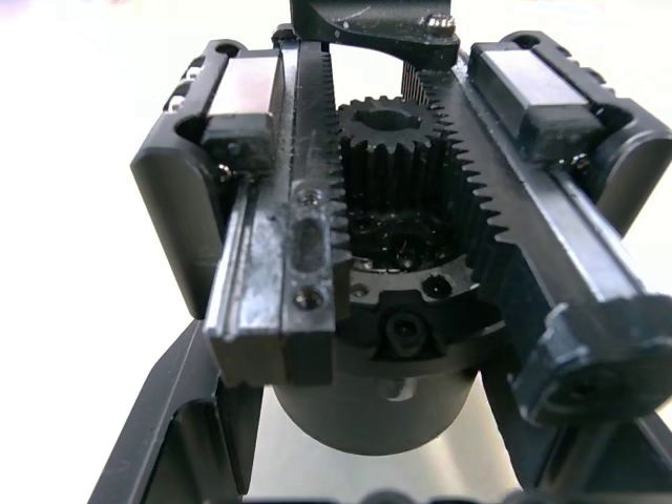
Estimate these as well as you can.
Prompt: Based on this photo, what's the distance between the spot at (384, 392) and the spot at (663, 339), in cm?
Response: 4.0

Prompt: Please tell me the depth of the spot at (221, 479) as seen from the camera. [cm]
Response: 6.8

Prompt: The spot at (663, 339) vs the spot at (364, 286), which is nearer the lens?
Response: spot at (663, 339)

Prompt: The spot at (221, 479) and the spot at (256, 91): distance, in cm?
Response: 6.3

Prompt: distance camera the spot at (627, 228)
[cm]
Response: 6.5

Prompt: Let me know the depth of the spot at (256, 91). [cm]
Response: 6.2

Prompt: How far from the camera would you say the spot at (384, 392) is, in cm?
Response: 6.9

